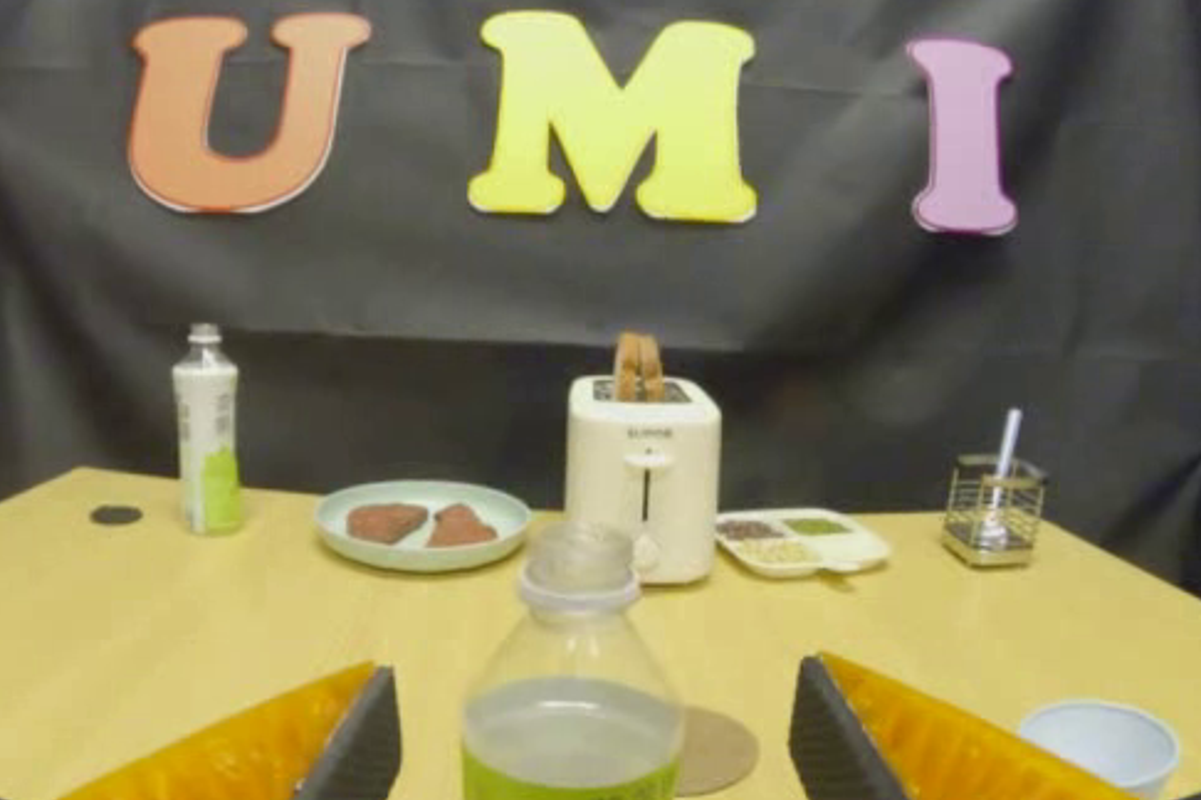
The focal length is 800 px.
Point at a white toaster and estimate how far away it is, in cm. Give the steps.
Position in the image: (636, 445)
Opposite edges: (568, 476), (718, 482)
Size in pixels = √((718 - 568)² + (482 - 476)²) = 150 px
True size ≈ 11.9 cm
Depth = focal length · true size / size in pixels = 800 · 11.9 / 150 = 63.5 cm
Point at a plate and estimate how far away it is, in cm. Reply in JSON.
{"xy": [404, 556], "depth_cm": 61.4}
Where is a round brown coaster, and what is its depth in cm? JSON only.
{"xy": [722, 746], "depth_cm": 38.2}
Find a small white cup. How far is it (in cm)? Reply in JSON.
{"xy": [1108, 734], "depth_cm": 24.8}
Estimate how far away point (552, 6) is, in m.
0.875
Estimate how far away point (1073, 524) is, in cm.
94.0
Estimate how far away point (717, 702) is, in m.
0.434
